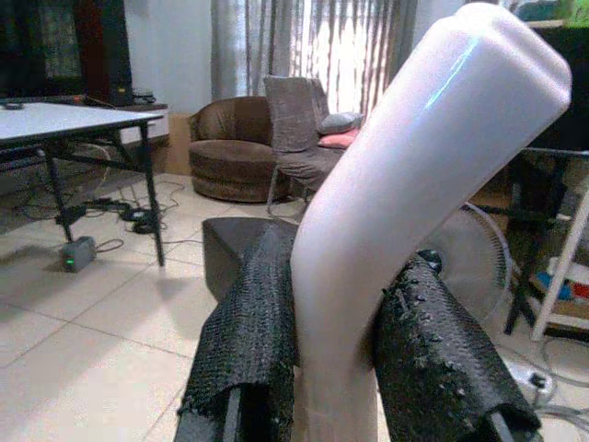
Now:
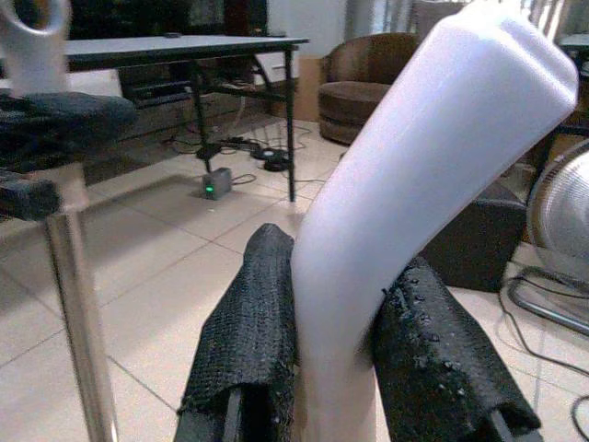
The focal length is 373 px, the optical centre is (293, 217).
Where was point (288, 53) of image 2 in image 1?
[144, 129]
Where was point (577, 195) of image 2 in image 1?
hidden
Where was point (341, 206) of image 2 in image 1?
moved
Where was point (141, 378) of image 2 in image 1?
out of view
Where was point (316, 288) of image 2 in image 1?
moved
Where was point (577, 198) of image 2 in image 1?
hidden
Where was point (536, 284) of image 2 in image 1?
hidden
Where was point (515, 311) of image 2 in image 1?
hidden
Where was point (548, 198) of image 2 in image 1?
hidden
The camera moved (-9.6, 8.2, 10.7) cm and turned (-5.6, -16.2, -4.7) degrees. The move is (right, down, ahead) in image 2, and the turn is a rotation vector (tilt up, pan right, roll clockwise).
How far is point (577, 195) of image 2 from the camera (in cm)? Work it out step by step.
In image 1: hidden, so can't triangulate
Estimated depth ~ 88.8 cm
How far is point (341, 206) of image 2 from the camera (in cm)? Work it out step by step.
In image 1: it moved, so can't triangulate
Estimated depth ~ 6.9 cm
